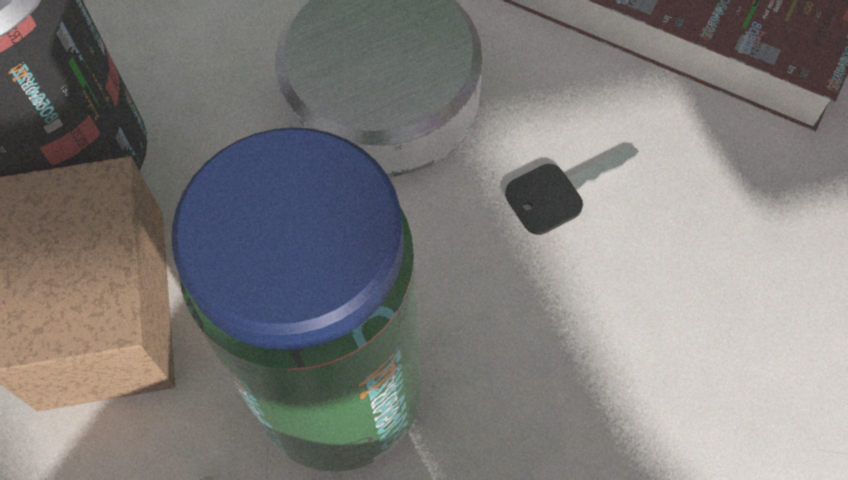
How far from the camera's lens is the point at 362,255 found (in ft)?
0.789

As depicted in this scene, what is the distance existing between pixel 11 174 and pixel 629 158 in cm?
24.5

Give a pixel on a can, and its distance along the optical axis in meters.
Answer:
(383,76), 0.397 meters

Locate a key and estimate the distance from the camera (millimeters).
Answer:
[556,192], 409 millimeters

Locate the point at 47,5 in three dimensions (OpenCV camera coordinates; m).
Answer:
(-0.120, -0.075, 0.316)

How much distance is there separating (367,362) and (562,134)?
193 mm

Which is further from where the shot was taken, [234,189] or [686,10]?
[686,10]

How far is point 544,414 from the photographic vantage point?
37.3 cm

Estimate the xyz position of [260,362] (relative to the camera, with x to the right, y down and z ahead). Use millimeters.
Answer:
(-41, 31, 250)

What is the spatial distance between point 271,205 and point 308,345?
3.6cm

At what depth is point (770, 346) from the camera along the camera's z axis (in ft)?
1.257

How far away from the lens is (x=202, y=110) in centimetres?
43.2

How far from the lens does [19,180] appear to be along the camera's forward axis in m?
0.363

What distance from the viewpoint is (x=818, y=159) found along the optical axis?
0.418m

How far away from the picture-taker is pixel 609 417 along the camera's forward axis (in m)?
0.372

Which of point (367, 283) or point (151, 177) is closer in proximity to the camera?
point (367, 283)

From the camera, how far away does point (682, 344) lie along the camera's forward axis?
38.4cm

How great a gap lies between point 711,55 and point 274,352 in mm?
256

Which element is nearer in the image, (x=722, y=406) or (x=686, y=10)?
(x=722, y=406)
